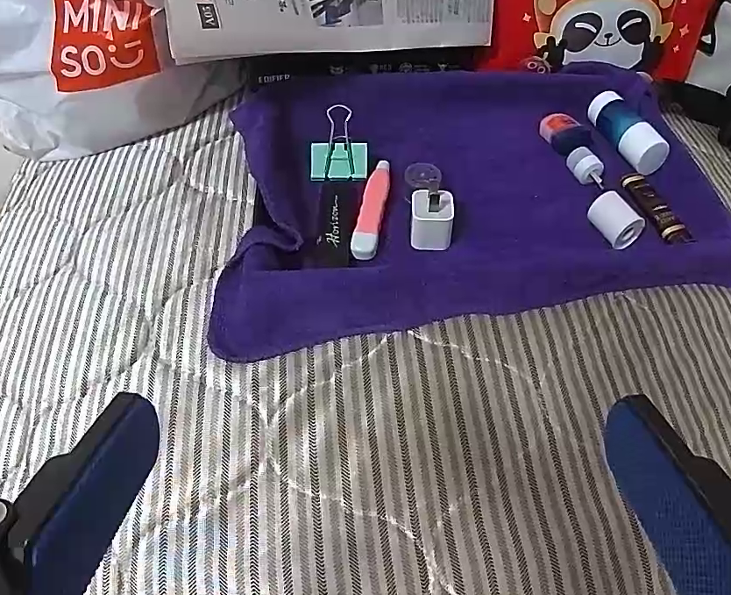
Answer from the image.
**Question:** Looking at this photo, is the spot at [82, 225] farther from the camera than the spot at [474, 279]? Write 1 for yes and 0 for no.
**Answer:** 1

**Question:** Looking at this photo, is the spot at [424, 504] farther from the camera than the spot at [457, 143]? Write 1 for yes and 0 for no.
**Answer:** 0

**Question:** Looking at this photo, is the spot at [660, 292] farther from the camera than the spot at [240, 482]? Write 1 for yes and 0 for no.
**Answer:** 1

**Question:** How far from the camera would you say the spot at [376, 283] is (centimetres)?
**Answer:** 29.8

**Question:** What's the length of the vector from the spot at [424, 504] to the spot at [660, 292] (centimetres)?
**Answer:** 21.1

